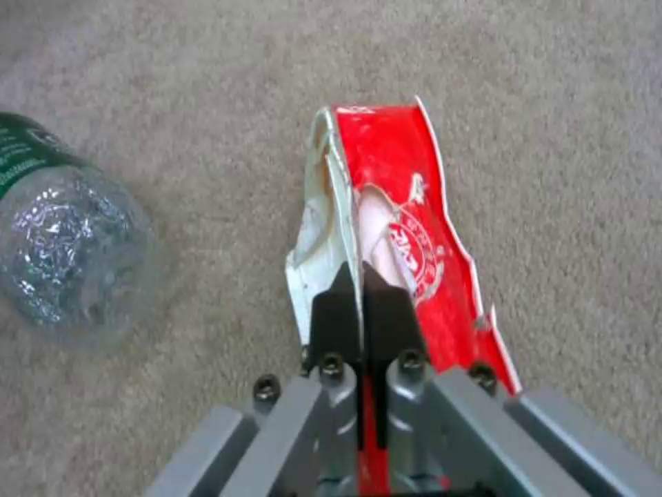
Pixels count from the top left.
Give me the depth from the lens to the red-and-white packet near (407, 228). Around 5.8 in
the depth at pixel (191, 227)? Around 7.5 in
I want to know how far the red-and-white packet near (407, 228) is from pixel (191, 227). Around 4.7 in
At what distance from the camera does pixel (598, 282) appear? Around 6.9 in
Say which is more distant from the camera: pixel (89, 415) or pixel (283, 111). Pixel (283, 111)
